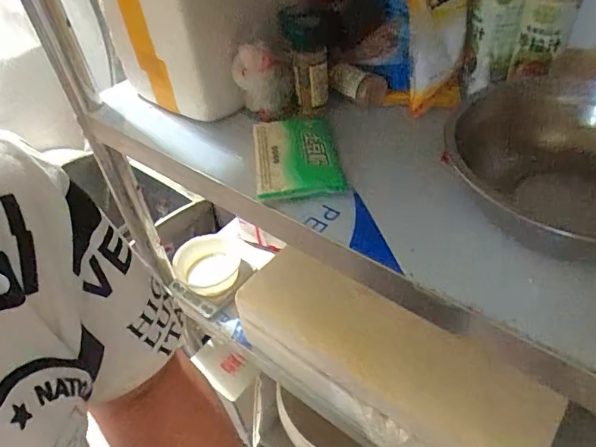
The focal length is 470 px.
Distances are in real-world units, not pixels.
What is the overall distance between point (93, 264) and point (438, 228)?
0.483 m

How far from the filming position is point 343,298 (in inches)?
23.78

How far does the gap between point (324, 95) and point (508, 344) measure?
0.320 meters

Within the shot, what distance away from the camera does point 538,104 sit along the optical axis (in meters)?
0.441

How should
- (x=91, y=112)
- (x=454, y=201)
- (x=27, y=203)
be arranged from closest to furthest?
(x=27, y=203)
(x=91, y=112)
(x=454, y=201)

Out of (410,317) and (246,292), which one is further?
(246,292)

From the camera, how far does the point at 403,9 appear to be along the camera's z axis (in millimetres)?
373

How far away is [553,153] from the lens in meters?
0.446

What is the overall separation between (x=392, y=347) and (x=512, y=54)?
0.366 m

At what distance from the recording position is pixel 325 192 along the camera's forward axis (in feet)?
1.366

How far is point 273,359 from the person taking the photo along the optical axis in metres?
0.691

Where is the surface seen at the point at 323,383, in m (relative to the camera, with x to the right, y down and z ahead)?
(0.034, 0.214, 0.620)

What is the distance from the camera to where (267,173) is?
44.5 cm

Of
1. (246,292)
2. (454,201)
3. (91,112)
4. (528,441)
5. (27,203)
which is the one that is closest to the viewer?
(27,203)

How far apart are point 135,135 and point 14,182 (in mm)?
335

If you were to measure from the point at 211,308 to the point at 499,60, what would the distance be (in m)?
0.552

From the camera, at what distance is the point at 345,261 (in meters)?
0.398

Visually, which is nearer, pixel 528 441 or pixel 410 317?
pixel 528 441

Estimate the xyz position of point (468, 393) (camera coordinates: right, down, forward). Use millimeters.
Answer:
(194, 193, 528)

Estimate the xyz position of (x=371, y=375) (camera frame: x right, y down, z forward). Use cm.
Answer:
(9.2, 18.9, 57.8)

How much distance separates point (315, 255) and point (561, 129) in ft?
0.833

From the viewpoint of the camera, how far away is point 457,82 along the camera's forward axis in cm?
53.8

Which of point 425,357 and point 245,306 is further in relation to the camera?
point 245,306
